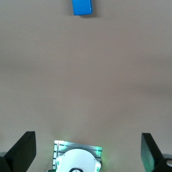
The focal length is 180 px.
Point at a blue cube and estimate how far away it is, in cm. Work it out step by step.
Location: (81, 5)
Edges: (72, 6), (92, 4)
Apparent span = √((92 - 72)² + (6 - 4)²) = 20 px
True span ≈ 5.7 cm
Depth = focal length · true span / apparent span = 180 · 5.7 / 20 = 51.3 cm
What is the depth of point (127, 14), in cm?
54.5
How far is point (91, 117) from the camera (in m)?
0.680
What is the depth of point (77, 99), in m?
0.654
